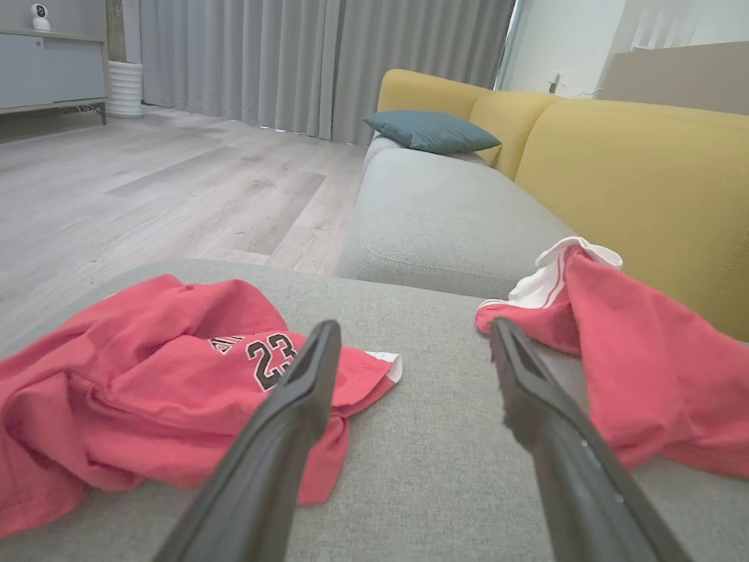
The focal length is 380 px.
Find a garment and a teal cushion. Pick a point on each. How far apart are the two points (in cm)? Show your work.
Garment: at (122, 400), depth ≈ 18.0 cm
Teal cushion: at (431, 131), depth ≈ 161.1 cm
Difference in the image plane ≈ 78.5 cm
Depth difference = 161.1 - 18.0 = 143.1 cm
Distance = √(difference in the image plane² + depth difference²) = √(78.5² + 143.1²) = 163.2 cm
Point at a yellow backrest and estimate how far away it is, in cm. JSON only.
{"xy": [747, 208], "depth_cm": 58.5}
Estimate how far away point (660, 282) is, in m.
0.720
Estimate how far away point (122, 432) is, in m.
0.178
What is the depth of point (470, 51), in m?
3.257
